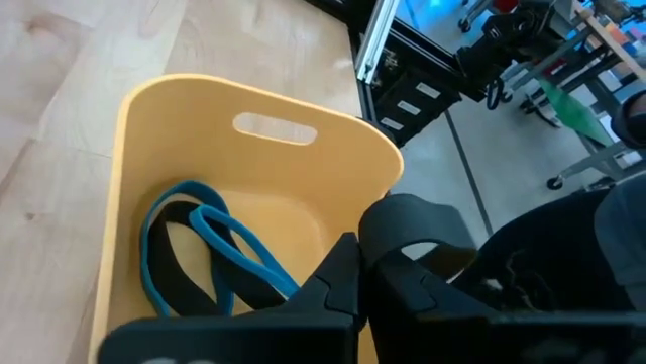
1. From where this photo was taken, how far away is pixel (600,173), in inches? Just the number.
118.8
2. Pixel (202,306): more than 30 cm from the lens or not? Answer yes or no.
no
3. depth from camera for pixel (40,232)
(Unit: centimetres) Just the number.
14.7
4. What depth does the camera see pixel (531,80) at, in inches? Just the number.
136.9
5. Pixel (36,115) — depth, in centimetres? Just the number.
17.1
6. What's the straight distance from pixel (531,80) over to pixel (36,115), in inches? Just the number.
165.6
